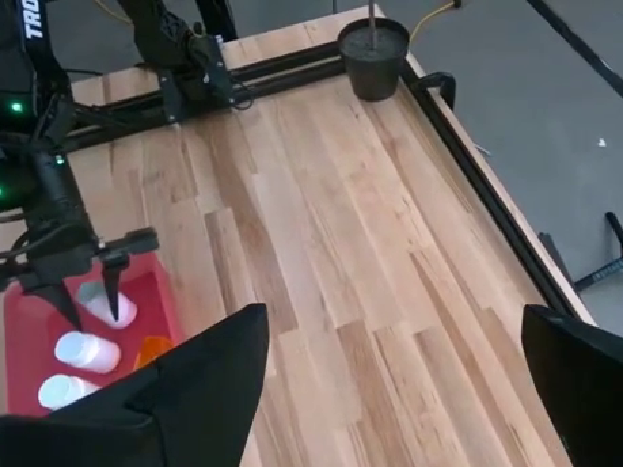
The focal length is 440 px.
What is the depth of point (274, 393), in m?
0.544
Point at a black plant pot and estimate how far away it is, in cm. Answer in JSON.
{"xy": [372, 63], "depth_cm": 70.7}
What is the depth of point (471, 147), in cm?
71.7
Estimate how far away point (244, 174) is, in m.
0.721
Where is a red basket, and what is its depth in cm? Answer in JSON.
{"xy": [34, 321], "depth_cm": 57.9}
